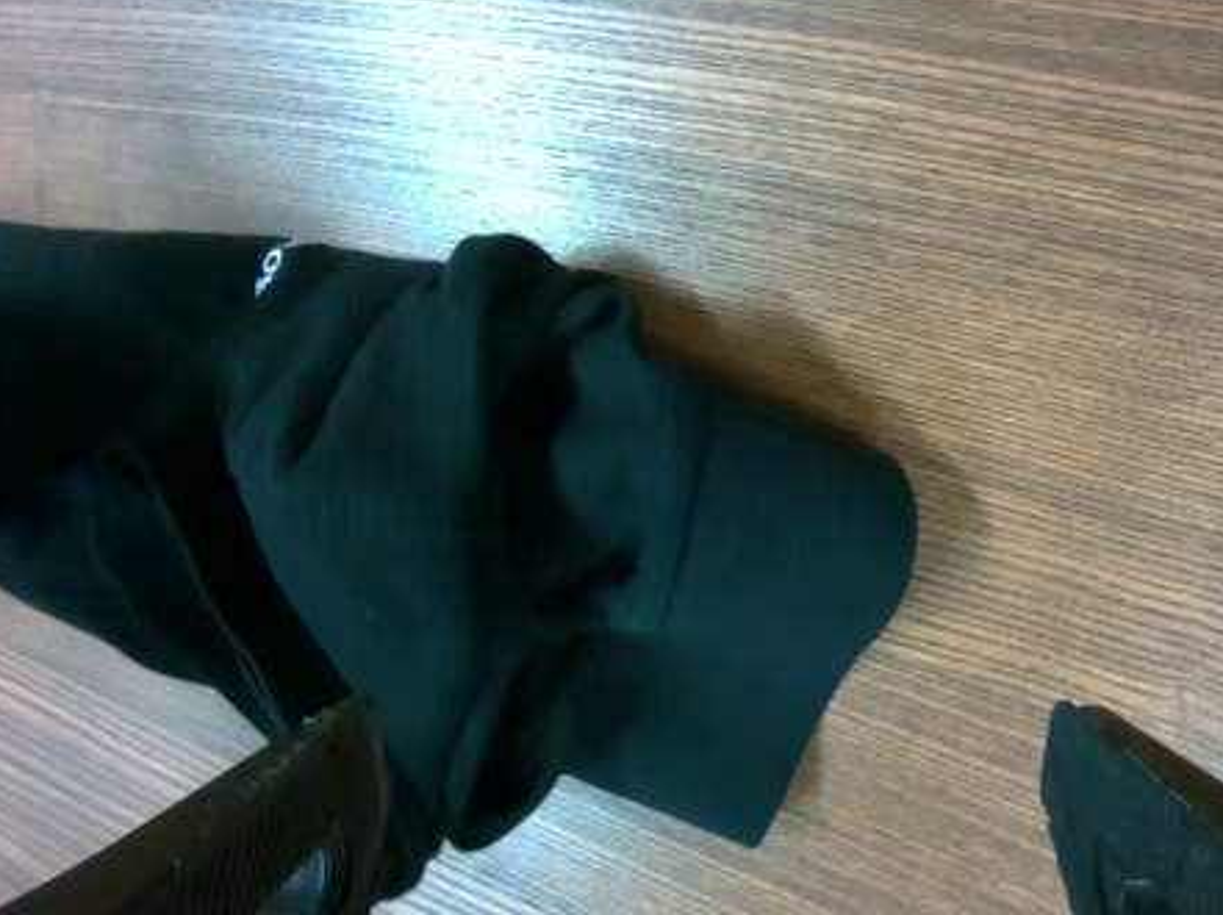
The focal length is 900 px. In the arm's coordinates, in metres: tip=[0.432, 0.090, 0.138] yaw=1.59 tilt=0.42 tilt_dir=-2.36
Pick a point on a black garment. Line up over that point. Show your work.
Black garment: at (350, 472)
Going straight down, the gripper lands at: (893, 491)
Gap right in the image ≈ -0.120 m
Gap up in the image ≈ 0.005 m
Image right, in the arm's axes = (cos(yaw), sin(yaw)) = (cos(1.59), sin(1.59)) = (-0.019, 1.000)
Image up, in the arm's axes = (-sin(yaw), cos(yaw)) = (-1.000, -0.019)
Move = gap right × image right + gap up × image up = -0.120 × (-0.019, 1.000) + 0.005 × (-1.000, -0.019) = (-0.003, -0.120) m
Target = tip + move = (0.432, 0.090) + (-0.003, -0.120) = (0.429, -0.030) m
Distance to move = √((-0.003)² + (-0.120)²) = 0.120 m
Already lined up (within 0.02 m)? 0.120 ≥ 0.02, so no
